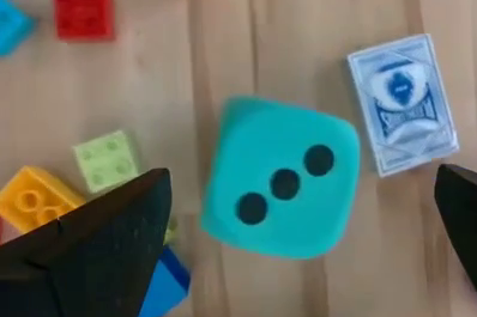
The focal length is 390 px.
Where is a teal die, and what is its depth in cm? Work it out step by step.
Position in the image: (281, 194)
Opposite edges: (267, 254), (299, 107)
Apparent size = √((299 − 267)² + (254 − 107)²) = 150 px
Actual size ≈ 8.1 cm
Depth = focal length × actual size / apparent size = 390 × 8.1 / 150 = 21.1 cm
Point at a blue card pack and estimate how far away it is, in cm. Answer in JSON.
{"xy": [404, 104], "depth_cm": 28.6}
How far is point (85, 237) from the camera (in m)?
0.067
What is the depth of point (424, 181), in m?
0.311
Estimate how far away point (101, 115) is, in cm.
26.9
